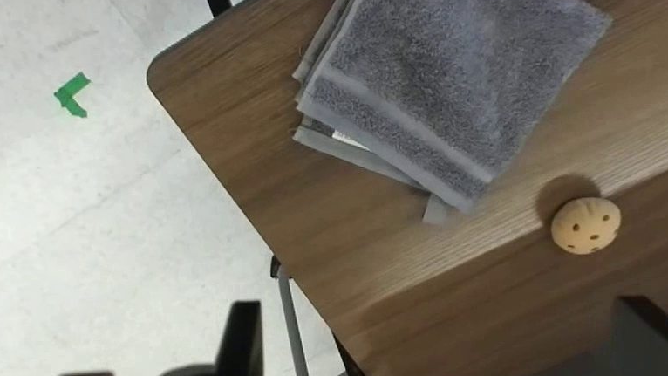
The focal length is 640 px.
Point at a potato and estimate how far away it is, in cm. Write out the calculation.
Location: (587, 225)
Edge pixels: (583, 197), (588, 254)
Size in pixels = sqrt((588 - 583)^2 + (254 - 197)^2) = 57 px
Real size: about 5.0 cm
Distance from the camera = focal length * real size / size in pixels = 640 * 5.0 / 57 = 56.1 cm
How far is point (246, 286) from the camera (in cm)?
152.3
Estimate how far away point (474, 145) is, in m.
0.493
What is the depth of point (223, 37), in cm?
46.0
